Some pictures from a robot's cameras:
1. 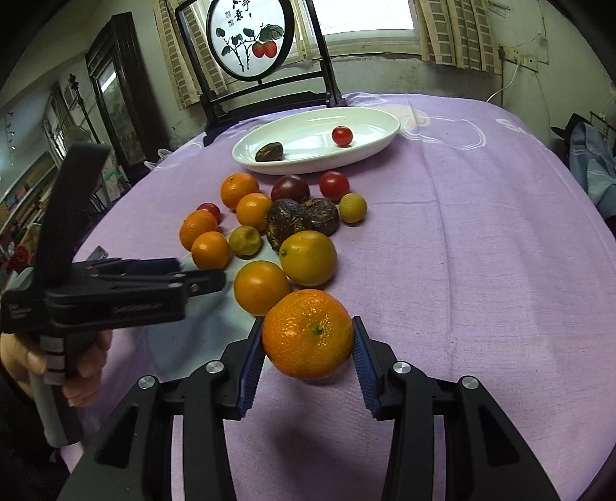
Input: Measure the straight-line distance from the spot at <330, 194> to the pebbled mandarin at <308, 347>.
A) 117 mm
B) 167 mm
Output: B)
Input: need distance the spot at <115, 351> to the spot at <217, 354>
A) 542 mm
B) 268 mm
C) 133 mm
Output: C)
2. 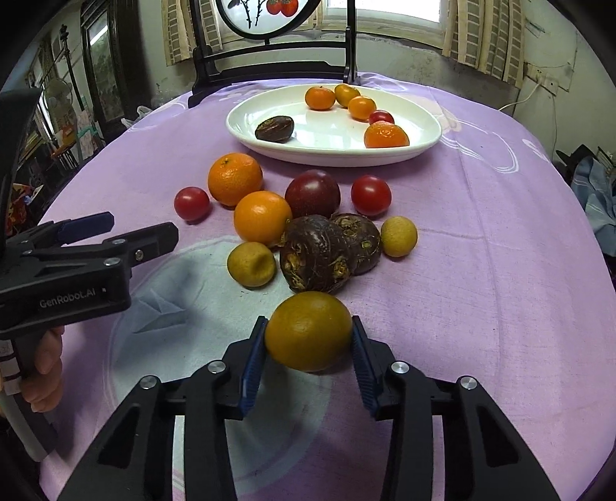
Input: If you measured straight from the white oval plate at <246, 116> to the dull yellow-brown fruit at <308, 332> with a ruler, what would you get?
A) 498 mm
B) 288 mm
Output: B)
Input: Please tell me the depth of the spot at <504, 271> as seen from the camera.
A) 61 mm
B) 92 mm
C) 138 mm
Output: C)
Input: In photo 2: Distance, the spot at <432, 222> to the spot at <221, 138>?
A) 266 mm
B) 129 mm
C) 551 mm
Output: A)
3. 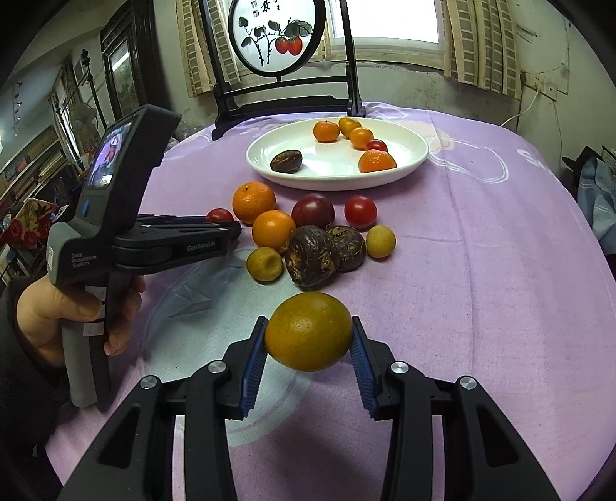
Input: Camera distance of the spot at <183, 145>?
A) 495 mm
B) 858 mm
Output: A)
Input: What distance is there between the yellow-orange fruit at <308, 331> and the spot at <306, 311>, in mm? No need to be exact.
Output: 9 mm
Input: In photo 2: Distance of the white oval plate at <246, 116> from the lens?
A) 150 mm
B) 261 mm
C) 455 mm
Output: B)
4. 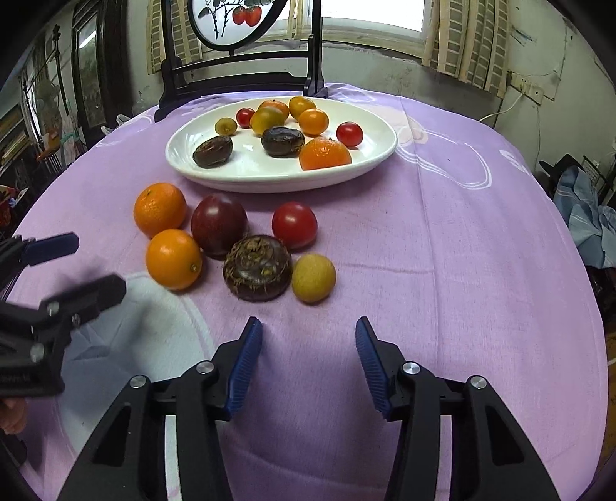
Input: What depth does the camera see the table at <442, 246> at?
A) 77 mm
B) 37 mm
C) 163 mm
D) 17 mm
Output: C)
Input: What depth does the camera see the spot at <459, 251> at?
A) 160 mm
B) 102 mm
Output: A)
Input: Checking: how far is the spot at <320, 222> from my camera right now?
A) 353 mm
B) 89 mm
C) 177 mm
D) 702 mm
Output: C)
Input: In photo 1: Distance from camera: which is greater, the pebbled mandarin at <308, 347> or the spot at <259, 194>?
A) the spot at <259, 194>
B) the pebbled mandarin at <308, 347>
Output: A)
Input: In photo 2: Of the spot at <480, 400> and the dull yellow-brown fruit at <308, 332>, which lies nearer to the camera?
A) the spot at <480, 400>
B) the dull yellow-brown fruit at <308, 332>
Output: A)
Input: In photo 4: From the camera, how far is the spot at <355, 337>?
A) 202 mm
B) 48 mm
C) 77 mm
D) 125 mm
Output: D)
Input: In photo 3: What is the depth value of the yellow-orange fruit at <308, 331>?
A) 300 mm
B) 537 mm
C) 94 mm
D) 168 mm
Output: C)
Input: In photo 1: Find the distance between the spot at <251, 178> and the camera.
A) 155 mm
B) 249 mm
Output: B)
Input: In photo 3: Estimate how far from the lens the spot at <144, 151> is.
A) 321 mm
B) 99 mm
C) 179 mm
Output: B)
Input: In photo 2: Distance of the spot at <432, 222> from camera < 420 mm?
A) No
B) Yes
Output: B)
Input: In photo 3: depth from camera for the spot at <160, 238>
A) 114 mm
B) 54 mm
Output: A)
